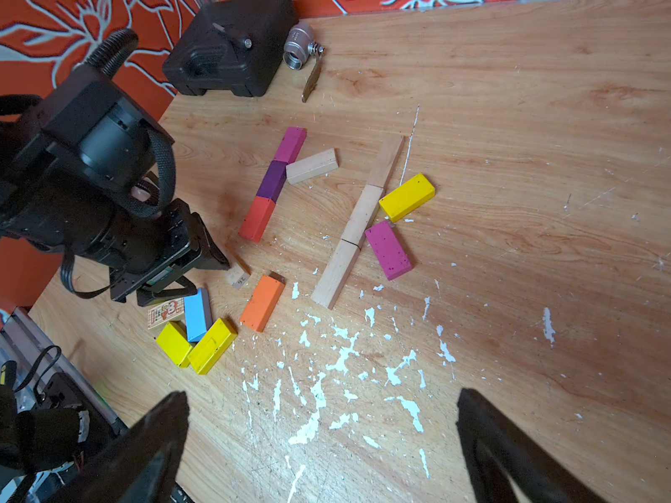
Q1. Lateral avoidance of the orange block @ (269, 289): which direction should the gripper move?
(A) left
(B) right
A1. B

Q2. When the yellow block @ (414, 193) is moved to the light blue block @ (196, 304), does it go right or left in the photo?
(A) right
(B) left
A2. B

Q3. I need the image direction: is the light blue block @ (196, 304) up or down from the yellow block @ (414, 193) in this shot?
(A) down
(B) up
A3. A

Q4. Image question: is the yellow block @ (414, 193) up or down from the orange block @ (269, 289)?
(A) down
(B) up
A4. B

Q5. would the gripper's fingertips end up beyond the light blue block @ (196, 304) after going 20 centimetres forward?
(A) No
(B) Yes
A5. A

